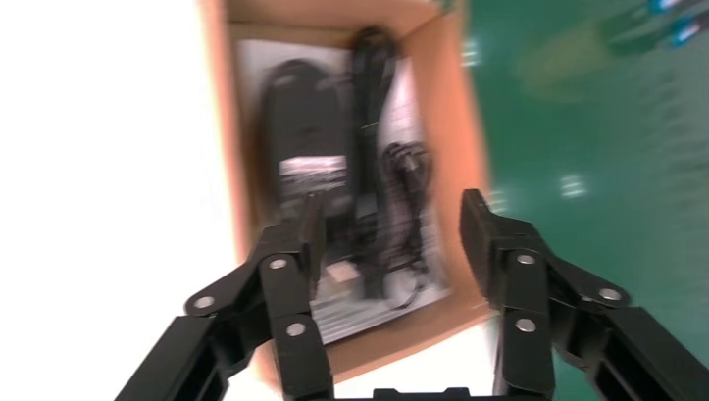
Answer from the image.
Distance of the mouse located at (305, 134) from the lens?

0.298 meters

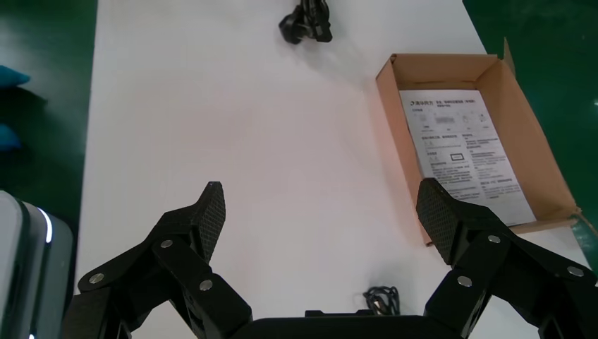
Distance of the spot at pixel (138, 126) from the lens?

0.357 meters

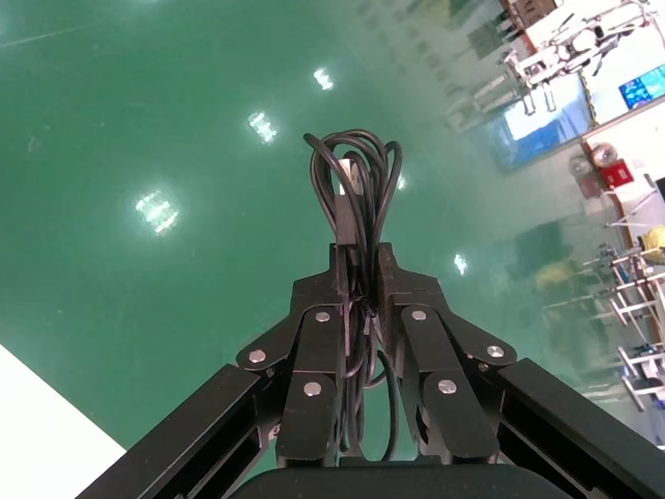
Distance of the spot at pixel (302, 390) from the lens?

0.089 meters

